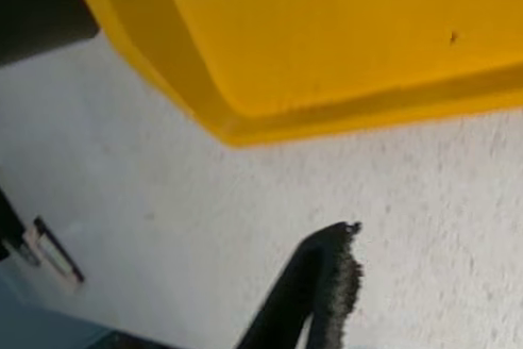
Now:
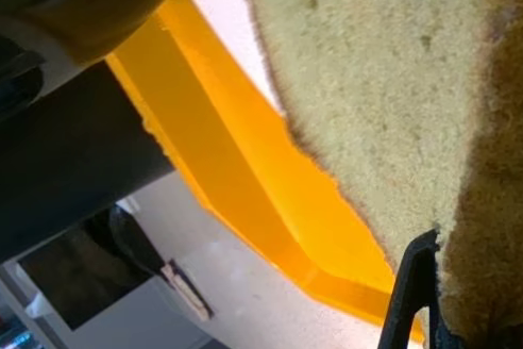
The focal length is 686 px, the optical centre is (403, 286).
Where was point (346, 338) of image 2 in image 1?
[260, 215]
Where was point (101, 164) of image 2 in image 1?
out of view
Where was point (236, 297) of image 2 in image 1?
[119, 233]
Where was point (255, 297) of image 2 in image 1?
[146, 217]
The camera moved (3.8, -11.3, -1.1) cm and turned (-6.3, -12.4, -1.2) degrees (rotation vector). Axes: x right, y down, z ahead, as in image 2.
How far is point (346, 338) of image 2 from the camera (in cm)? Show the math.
In image 1: (260, 215)
Lens distortion: small
Without the rotation = (260, 215) rotated by (6.3, 12.4, 1.2) degrees = (412, 138)
Parallax in y = 138 - 338 = -200 px
Pixels from centre = 138 - 286 = -148 px
Depth = (focal length * move down - pixels from centre * move ahead) / parallax = (686 * (-11.3) - (-148) * (-1.1)) / (-200) = (-7751.8 - 162.8) / (-200) = -7914.6 / (-200) = 39.6 cm
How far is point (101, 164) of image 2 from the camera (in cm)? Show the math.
In image 1: out of view, so can't triangulate
Depth by eye: about 36.5 cm
